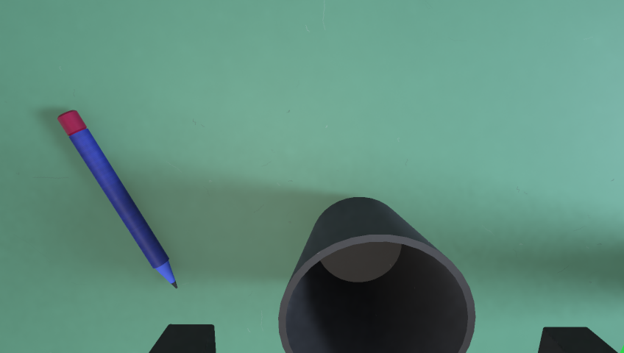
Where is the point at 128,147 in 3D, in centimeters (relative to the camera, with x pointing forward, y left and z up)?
(22.3, 10.2, 1.6)

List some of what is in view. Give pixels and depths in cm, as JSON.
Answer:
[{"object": "cup", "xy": [374, 288], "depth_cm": 23.2}, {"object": "pen", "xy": [116, 193], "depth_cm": 22.1}]

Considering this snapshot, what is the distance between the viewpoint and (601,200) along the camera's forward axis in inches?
8.94

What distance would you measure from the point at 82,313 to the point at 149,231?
79 mm

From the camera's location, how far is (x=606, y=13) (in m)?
0.200

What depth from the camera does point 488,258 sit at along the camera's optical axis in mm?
238

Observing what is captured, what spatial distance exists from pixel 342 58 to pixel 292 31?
29 mm

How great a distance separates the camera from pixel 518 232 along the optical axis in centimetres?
23.3

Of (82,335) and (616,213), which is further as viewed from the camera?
(82,335)

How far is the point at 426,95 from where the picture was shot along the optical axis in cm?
21.3

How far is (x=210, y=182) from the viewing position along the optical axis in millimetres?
228

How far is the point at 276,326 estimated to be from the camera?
254 millimetres

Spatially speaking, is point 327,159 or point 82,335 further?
point 82,335

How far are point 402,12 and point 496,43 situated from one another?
0.051 meters

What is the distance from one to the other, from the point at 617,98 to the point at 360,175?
13.9 centimetres

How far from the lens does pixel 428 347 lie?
181 millimetres

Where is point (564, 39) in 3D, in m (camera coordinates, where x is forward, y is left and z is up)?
(0.204, -0.127, 0.069)

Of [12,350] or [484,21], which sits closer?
[484,21]
